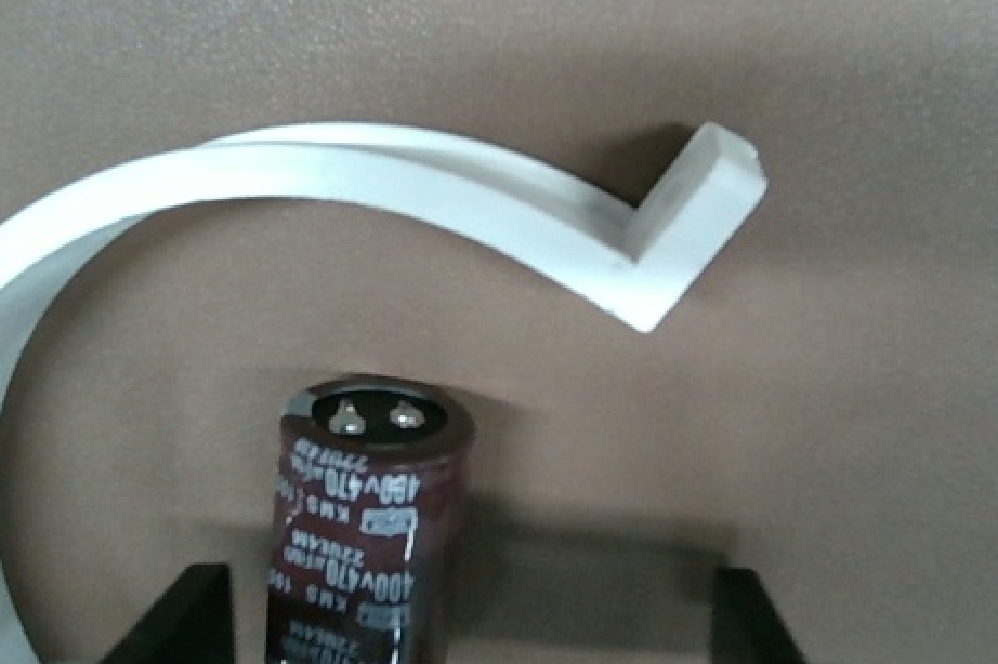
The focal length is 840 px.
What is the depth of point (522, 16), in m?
0.12
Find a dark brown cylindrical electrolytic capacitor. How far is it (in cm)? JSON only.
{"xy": [375, 446], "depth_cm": 12.1}
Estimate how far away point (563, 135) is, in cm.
13.0
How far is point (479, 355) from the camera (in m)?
0.14
